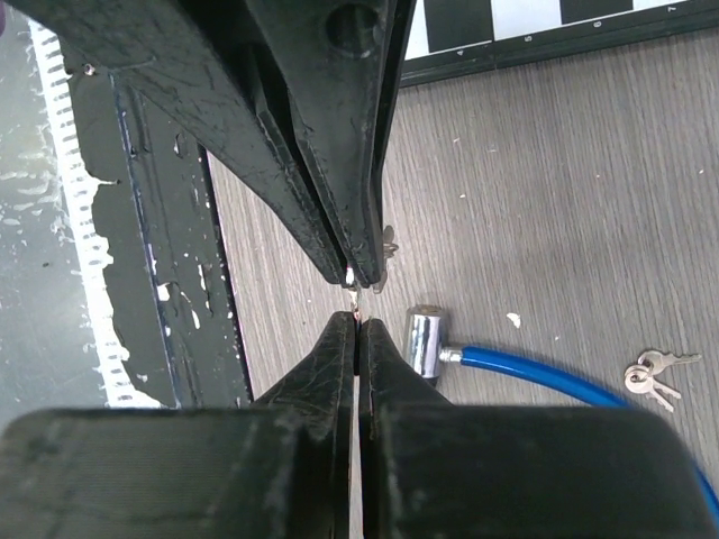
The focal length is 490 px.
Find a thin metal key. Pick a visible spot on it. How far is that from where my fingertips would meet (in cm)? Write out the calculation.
Where the fingertips would meet: pixel (359, 326), depth ≈ 14.9 cm
Thin metal key: pixel (642, 384), depth ≈ 28.2 cm
Ahead = object depth − fingertip depth = 28.2 − 14.9 = 13.3 cm
Right of the fingertips ≈ 16.3 cm
Down from the fingertips ≈ 5.0 cm
Straight-line distance = √(ahead² + right² + down²) = √(13.3² + 16.3² + 5.0²) = 21.6 cm
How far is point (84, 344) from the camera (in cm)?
39.0
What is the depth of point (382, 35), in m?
0.070
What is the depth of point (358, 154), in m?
0.092
